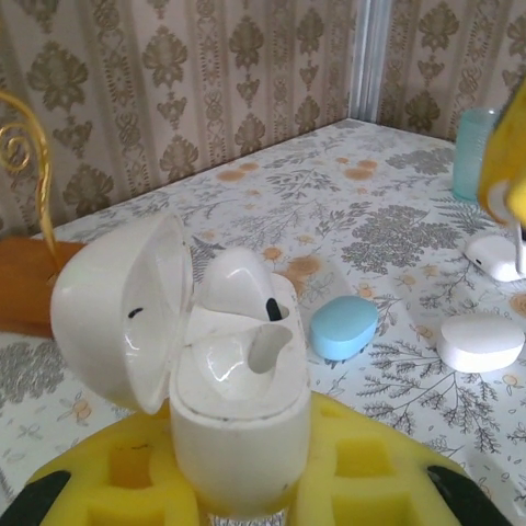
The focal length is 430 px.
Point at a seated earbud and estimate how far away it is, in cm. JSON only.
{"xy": [239, 283], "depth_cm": 7.6}
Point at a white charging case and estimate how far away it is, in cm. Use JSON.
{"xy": [239, 411], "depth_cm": 5.3}
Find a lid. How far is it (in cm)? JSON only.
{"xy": [119, 312], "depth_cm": 5.6}
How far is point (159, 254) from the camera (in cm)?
7.6
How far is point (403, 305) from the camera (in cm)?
37.2
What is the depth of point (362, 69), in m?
0.797
